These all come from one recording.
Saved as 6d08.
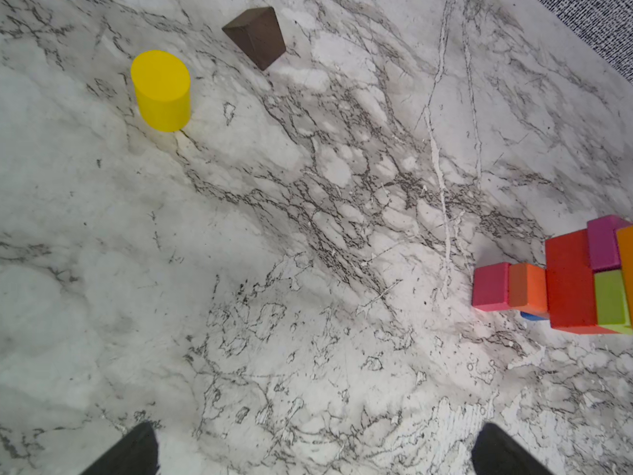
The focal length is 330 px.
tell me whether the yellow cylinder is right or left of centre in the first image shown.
Left.
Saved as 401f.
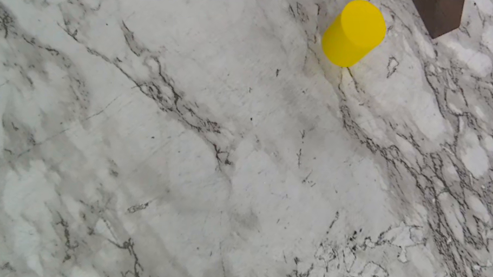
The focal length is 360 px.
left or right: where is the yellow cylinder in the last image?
Right.
